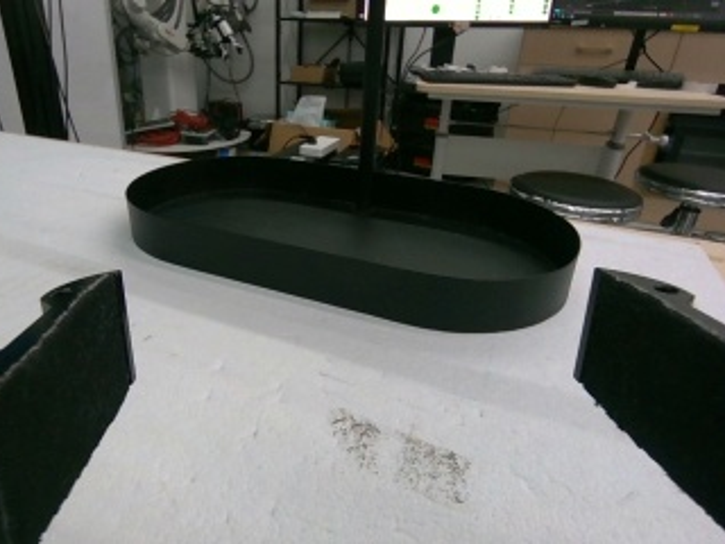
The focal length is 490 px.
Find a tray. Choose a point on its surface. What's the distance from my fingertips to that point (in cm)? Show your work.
Where the fingertips would meet: pixel (339, 309), depth ≈ 11.2 cm
Tray: pixel (354, 243), depth ≈ 33.5 cm
Ahead = object depth - fingertip depth = 33.5 - 11.2 = 22.3 cm
Right of the fingertips ≈ 2.8 cm
Down from the fingertips ≈ -2.8 cm
Distance = √(ahead² + right² + down²) = √(22.3² + 2.8² + (-2.8)²) = 22.6 cm
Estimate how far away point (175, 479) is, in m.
0.158
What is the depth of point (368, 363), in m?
0.216
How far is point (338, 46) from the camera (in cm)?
306.2
